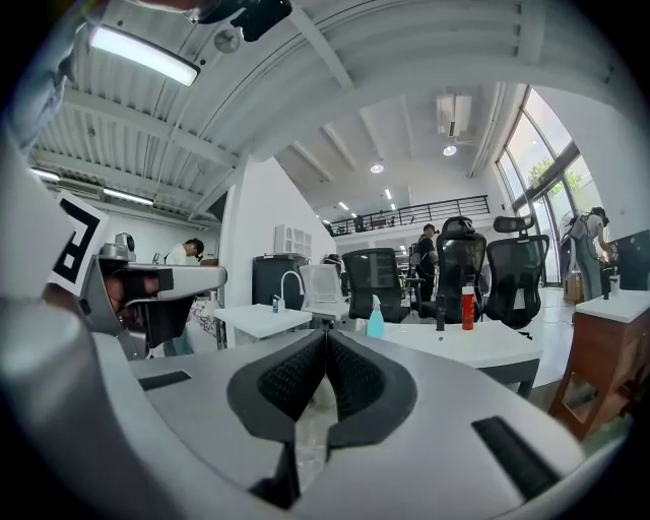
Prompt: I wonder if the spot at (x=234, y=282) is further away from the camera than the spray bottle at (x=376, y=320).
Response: yes

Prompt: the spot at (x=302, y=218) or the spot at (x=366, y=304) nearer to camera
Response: the spot at (x=366, y=304)

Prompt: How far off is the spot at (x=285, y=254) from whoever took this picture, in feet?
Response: 5.3 feet

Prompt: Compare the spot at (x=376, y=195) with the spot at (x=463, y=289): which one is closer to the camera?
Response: the spot at (x=463, y=289)

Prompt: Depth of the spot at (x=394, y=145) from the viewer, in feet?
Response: 15.3 feet

